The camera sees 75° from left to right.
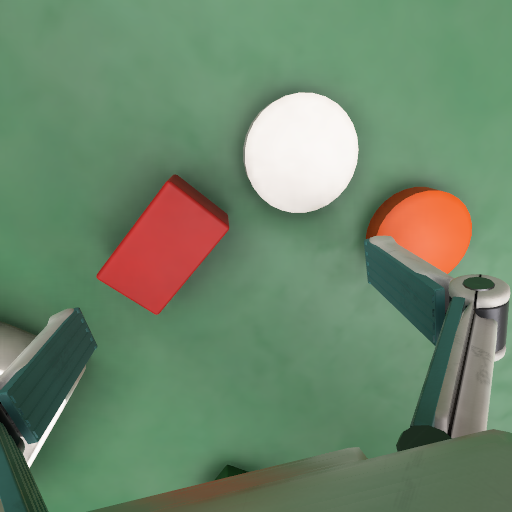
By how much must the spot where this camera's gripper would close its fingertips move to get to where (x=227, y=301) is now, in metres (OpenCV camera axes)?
(-0.004, 0.010, 0.042)

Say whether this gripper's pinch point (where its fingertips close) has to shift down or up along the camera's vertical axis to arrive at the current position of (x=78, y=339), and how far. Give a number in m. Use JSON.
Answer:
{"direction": "down", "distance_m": 0.021}

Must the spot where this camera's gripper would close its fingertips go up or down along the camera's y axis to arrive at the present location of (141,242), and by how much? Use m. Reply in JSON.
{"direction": "up", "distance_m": 0.026}

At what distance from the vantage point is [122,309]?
0.21 metres

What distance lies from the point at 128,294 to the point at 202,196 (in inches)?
2.55

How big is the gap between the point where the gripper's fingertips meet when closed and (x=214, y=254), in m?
0.04

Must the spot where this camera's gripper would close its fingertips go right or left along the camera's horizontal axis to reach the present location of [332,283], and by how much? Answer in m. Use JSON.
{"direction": "right", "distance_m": 0.064}

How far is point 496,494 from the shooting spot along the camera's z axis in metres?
0.04

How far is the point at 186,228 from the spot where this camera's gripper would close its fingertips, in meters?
0.04

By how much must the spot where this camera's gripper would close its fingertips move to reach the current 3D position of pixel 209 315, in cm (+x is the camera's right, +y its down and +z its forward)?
(-1.6, 1.9, 4.5)

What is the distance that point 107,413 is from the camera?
0.770 ft

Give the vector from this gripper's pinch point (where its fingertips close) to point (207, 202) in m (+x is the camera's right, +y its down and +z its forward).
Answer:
(-0.011, -0.048, 0.007)

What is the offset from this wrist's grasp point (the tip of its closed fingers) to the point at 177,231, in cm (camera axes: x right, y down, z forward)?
(-2.4, -3.1, -0.6)

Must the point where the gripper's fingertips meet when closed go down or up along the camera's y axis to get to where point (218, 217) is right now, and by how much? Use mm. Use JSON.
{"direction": "up", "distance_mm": 38}

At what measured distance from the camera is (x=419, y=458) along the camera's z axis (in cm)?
4.6

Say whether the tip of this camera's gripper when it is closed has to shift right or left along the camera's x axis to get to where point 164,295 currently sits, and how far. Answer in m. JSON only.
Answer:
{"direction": "left", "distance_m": 0.034}

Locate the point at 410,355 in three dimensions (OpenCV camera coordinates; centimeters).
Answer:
(11.3, 7.3, 24.4)

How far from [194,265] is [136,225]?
0.03 m

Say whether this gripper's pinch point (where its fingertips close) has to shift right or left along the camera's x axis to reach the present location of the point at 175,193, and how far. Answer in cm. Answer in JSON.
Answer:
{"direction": "left", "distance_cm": 2.4}
